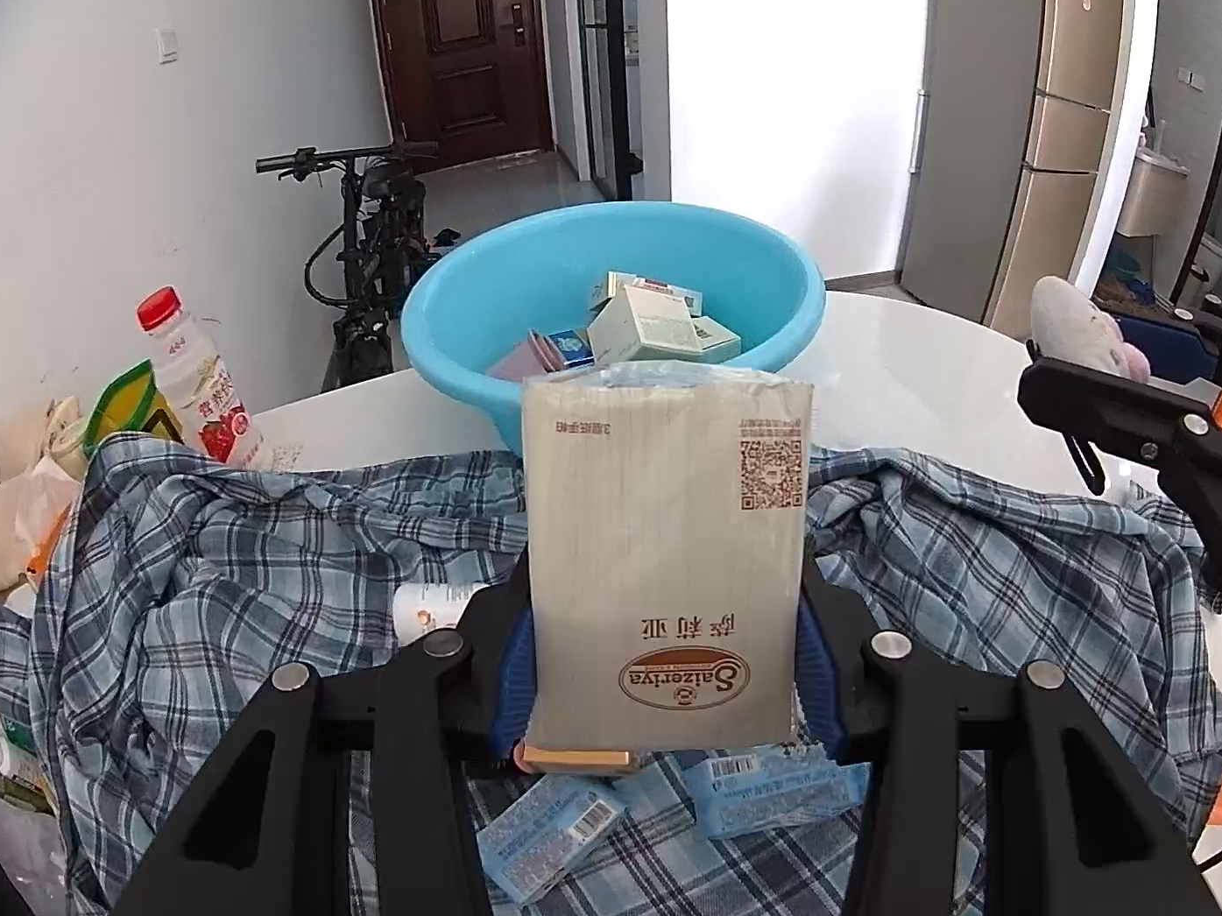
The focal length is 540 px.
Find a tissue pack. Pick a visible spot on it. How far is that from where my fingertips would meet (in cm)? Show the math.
Where the fingertips would meet: at (665, 542), depth ~ 13.1 cm
Tissue pack: at (664, 563), depth ~ 8.9 cm
Ahead = object depth - fingertip depth = 8.9 - 13.1 = -4.2 cm
Right of the fingertips ~ 0.0 cm
Down from the fingertips ~ -0.7 cm
Straight-line distance = sqrt(ahead**2 + right**2 + down**2) = sqrt((-4.2)**2 + 0.0**2 + (-0.7)**2) = 4.3 cm
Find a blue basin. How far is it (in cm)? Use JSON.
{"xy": [458, 335], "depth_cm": 40.1}
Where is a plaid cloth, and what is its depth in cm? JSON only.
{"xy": [230, 598], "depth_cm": 22.6}
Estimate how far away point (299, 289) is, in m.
1.486
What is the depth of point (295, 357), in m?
1.390
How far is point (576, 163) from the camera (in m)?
3.207
